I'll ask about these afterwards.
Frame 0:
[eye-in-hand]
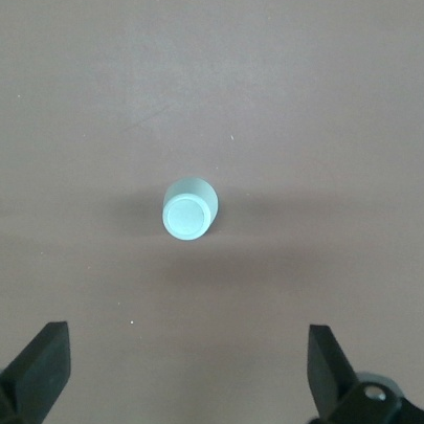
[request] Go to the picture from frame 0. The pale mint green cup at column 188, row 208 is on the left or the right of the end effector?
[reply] Left.
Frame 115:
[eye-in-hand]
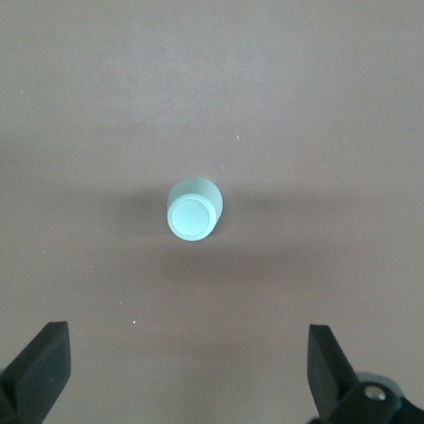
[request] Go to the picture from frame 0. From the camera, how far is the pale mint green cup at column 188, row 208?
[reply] 18.4 inches.
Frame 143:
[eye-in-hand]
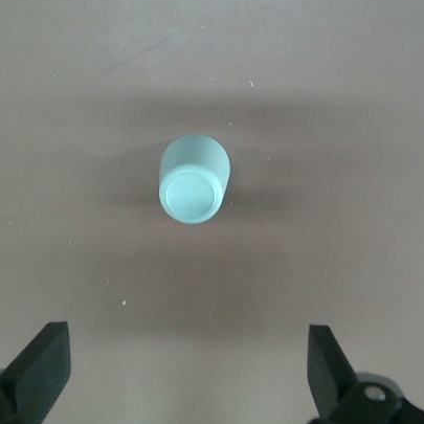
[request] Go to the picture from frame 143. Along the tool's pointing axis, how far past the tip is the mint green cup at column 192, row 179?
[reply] 7.6 inches.
